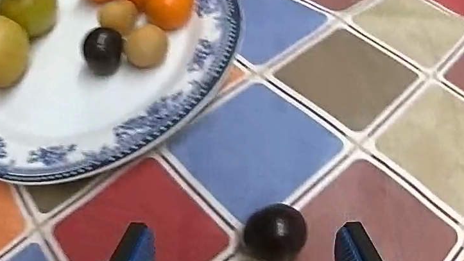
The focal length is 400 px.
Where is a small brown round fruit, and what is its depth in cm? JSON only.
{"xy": [147, 42], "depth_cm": 22.8}
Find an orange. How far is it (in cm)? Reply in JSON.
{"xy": [169, 2], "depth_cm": 24.7}
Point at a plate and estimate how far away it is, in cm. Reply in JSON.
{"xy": [65, 124], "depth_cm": 21.9}
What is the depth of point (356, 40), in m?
0.25
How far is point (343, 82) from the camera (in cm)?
22.7
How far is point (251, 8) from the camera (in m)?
0.28
